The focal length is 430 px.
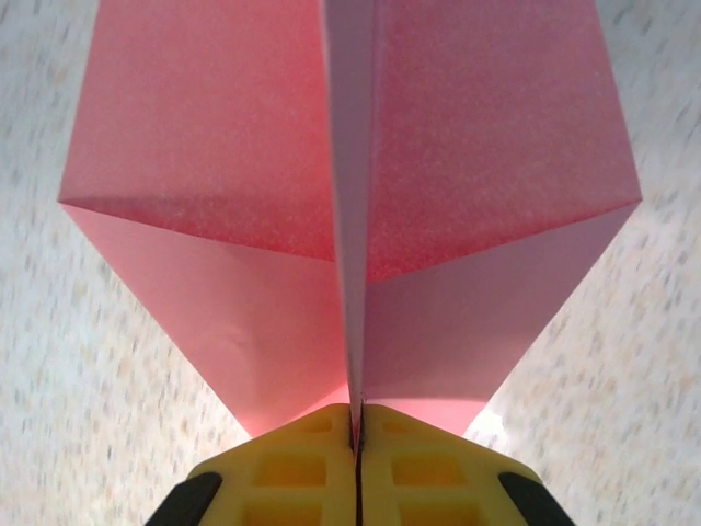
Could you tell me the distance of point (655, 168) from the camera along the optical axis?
0.446 feet

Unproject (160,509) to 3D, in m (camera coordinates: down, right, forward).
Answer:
(0.032, -0.025, 0.056)

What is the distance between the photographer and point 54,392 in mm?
206

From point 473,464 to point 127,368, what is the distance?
17.7cm

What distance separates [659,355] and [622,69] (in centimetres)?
9.7

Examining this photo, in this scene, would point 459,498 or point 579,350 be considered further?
point 579,350

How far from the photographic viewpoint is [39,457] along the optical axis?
218 mm

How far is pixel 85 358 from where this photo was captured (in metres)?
0.197

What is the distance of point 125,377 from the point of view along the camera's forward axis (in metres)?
0.195

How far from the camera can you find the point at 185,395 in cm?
19.1

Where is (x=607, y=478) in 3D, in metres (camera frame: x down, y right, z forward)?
(0.081, 0.099, 0.164)

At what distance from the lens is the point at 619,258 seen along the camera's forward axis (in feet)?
0.474

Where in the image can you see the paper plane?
(351, 197)

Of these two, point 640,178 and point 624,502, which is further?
point 624,502

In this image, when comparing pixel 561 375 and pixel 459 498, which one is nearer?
pixel 459 498

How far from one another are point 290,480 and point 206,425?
0.138 metres

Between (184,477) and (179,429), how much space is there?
2.6cm

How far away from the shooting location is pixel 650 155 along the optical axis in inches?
5.33
